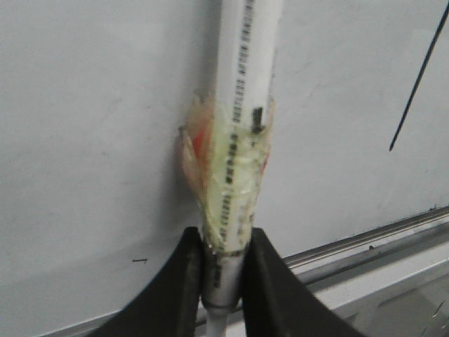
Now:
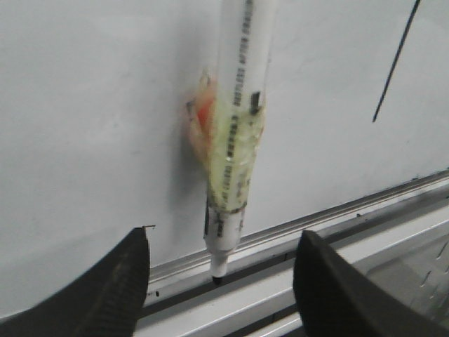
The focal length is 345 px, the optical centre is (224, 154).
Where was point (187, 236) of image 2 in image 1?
hidden
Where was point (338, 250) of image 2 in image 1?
[348, 283]
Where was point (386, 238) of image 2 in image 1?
[399, 270]
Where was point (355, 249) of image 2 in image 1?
[366, 282]
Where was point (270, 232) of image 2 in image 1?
hidden
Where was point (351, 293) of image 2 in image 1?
on the gripper
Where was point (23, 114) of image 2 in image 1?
out of view
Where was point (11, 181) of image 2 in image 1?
out of view
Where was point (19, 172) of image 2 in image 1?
out of view
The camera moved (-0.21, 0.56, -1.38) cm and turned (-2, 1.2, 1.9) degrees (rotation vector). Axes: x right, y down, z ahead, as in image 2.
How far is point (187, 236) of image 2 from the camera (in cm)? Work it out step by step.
Same point in image 1: hidden, so can't triangulate
Depth ~ 15.8 cm
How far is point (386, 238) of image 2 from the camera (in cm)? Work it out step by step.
Same point in image 1: (399, 270)
Lens distortion: small
Corrected for the turn = (399, 270) rotated by (2, -1.2, -1.9) degrees = (392, 250)
Disparity in y = 250 - 238 = 12 px
Pixels from centre = 250 - 154 = 96 px
Depth = (focal length * move down - pixels from centre * move ahead) / disparity = (345 * 0.56 - 96 * (-1.38)) / 12 = (193.2 - (-132.48)) / 12 = 325.68 / 12 = 27.1 cm
